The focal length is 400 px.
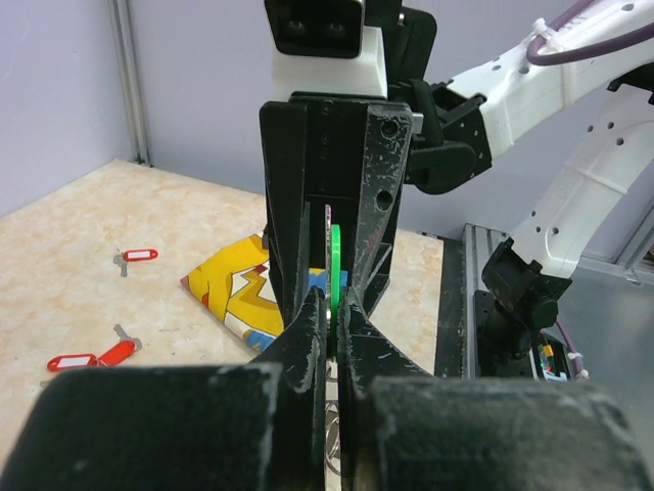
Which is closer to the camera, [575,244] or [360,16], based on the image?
[360,16]

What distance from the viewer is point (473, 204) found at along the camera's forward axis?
77.7 cm

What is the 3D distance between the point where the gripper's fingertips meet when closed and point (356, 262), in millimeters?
33

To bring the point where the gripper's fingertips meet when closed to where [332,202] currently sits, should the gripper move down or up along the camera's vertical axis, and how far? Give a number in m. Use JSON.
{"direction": "up", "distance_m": 0.041}

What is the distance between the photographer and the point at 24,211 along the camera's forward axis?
658mm

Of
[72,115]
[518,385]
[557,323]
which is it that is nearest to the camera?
[518,385]

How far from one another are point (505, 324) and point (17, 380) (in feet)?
1.816

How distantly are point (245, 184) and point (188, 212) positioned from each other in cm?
19.6

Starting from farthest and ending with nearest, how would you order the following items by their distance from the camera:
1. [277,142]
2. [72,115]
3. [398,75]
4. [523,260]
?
1. [72,115]
2. [523,260]
3. [398,75]
4. [277,142]

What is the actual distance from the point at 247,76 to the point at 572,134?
58.9 cm

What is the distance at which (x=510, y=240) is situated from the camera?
1.509 ft

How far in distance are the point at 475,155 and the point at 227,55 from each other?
62.0cm

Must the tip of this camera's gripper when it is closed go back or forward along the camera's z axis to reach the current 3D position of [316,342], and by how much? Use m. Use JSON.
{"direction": "back", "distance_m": 0.055}

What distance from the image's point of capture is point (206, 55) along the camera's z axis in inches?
29.79

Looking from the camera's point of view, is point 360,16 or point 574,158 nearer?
point 360,16

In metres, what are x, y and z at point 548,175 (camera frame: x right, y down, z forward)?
(0.388, -0.127, 0.712)

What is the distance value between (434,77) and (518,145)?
0.191 metres

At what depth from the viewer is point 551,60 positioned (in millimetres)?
270

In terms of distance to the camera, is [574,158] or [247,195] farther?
[247,195]

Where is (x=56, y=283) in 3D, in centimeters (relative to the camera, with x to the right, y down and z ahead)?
(-37.4, 5.1, 53.6)

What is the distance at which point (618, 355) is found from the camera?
1.815 feet

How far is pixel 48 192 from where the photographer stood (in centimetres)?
71.1

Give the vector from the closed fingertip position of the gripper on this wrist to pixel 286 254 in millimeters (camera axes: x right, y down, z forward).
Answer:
(-22, -15, 34)

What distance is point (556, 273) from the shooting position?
0.425m

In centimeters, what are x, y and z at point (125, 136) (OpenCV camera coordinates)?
(-45.0, -23.7, 86.0)

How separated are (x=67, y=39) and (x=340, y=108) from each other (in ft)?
2.358

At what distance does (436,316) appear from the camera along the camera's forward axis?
579 mm
